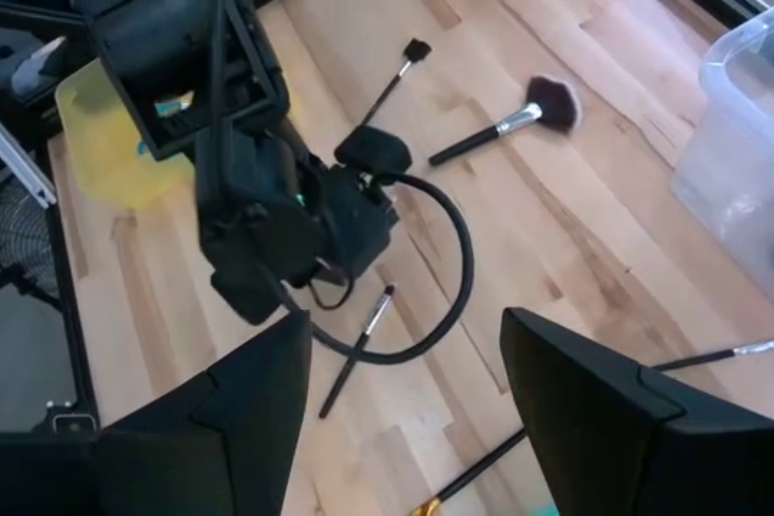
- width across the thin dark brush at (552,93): 55 millimeters
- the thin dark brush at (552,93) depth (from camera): 453 millimeters
